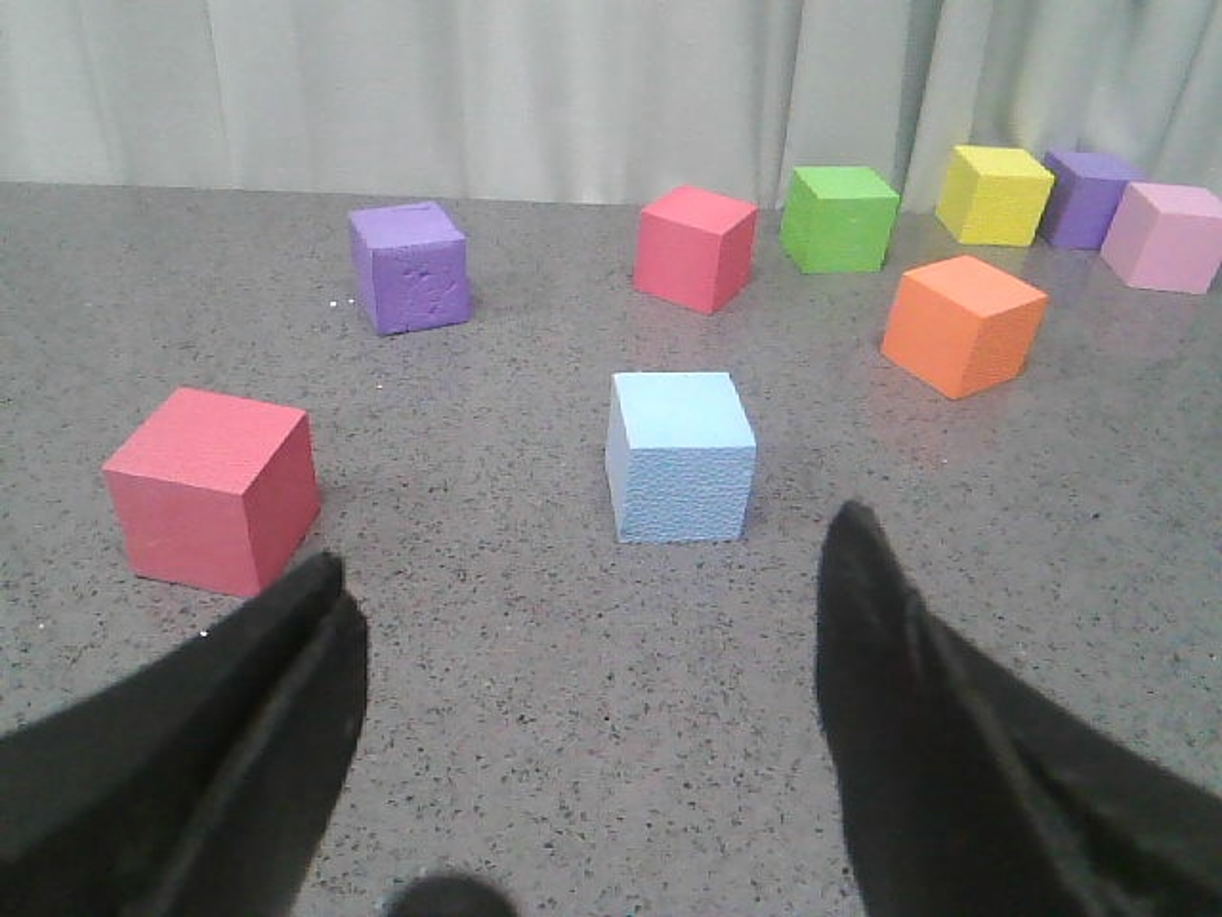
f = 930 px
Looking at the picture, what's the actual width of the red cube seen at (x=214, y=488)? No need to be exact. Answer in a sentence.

The red cube seen at (x=214, y=488) is roughly 91 millimetres across.

